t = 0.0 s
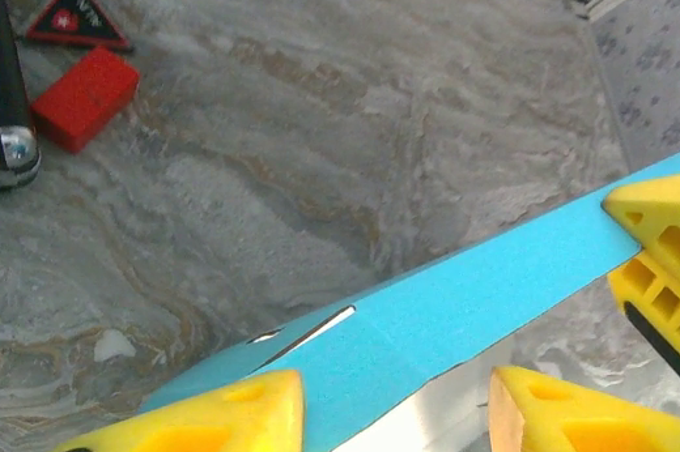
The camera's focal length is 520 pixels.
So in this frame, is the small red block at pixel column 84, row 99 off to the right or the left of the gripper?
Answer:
left
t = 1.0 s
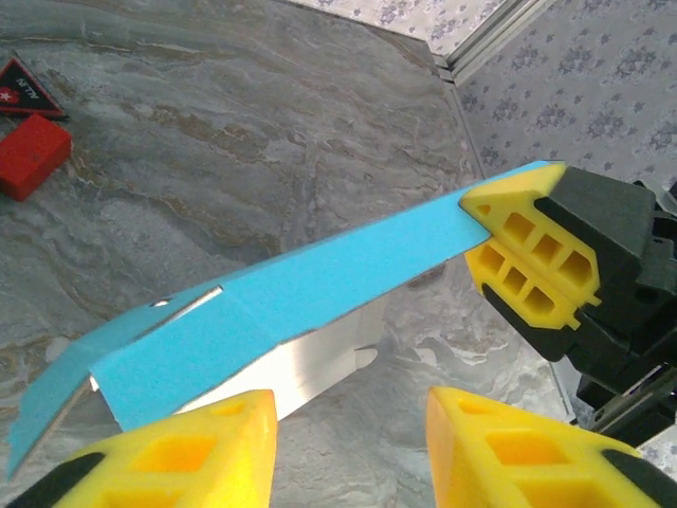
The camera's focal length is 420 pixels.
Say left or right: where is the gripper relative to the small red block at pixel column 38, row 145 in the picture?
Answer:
right
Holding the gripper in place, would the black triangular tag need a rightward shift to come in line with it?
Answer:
yes
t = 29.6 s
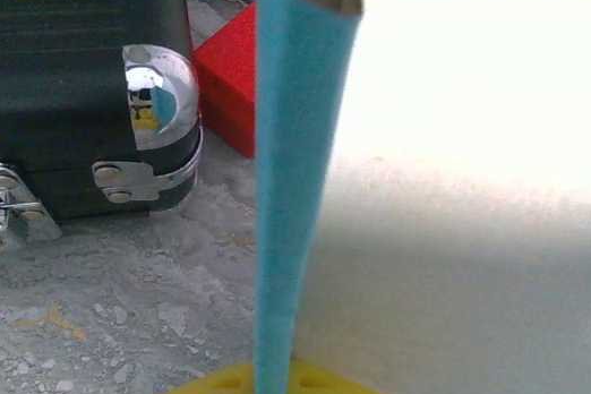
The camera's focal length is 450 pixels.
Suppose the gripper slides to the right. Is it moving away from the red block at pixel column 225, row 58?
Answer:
yes
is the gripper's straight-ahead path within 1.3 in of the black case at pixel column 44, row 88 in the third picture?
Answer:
no
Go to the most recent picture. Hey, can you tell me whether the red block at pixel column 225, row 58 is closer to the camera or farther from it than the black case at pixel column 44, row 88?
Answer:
farther
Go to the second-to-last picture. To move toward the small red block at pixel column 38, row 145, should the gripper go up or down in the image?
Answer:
up
